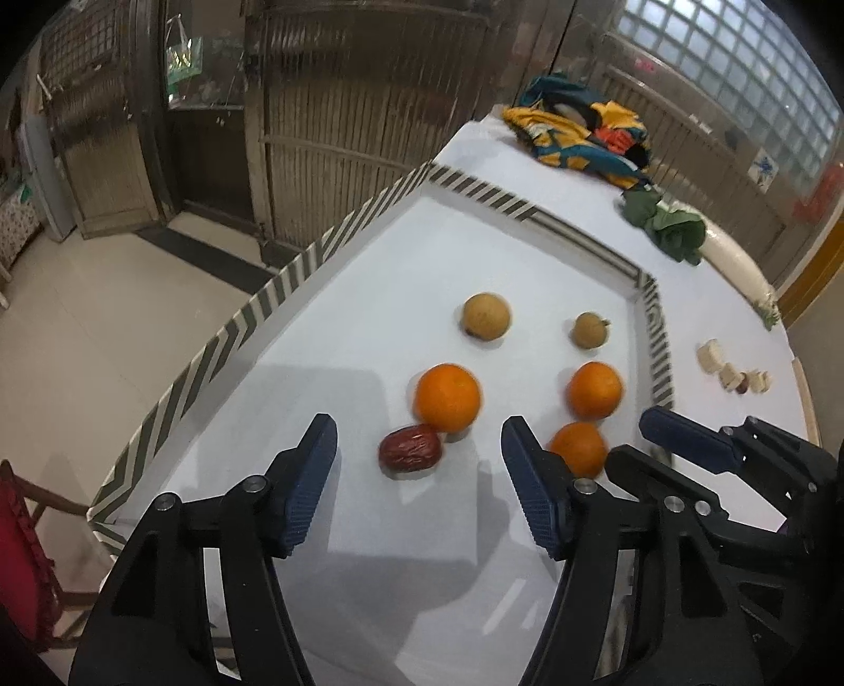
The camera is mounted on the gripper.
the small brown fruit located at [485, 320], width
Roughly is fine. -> roughly 28 millimeters
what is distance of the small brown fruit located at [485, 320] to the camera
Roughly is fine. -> roughly 176 millimeters
